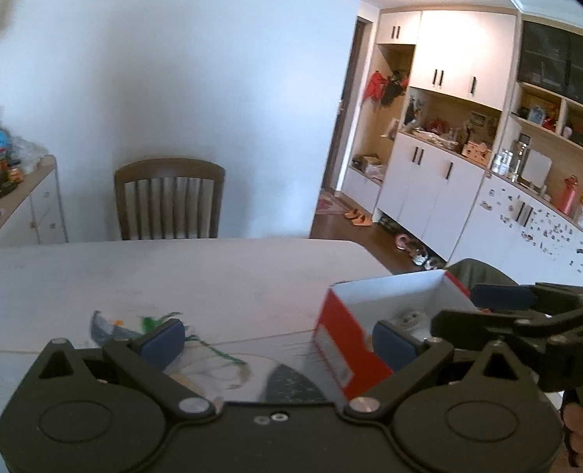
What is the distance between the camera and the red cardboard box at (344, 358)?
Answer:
361 millimetres
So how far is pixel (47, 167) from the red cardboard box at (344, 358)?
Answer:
1234 millimetres
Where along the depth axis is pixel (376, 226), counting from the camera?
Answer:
2820 millimetres
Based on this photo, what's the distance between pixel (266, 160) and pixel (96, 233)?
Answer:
873 millimetres
